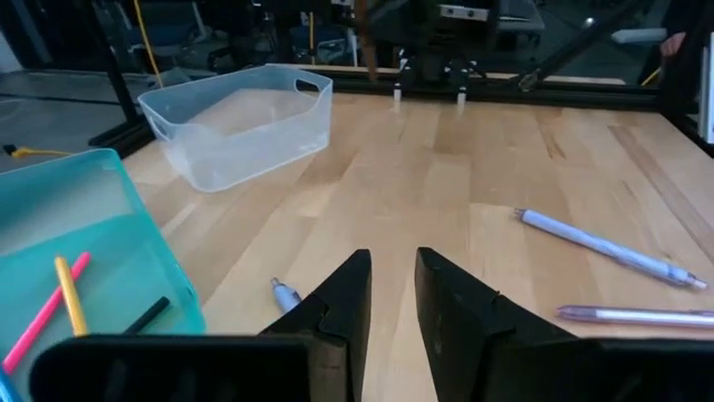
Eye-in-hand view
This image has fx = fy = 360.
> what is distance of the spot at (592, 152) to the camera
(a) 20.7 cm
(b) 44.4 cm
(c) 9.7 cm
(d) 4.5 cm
b
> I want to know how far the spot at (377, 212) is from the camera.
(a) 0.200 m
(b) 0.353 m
b
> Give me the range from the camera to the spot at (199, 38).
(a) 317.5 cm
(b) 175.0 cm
a
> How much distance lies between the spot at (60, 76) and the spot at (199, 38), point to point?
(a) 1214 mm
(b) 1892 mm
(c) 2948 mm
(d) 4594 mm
b
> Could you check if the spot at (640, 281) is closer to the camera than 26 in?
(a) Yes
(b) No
a
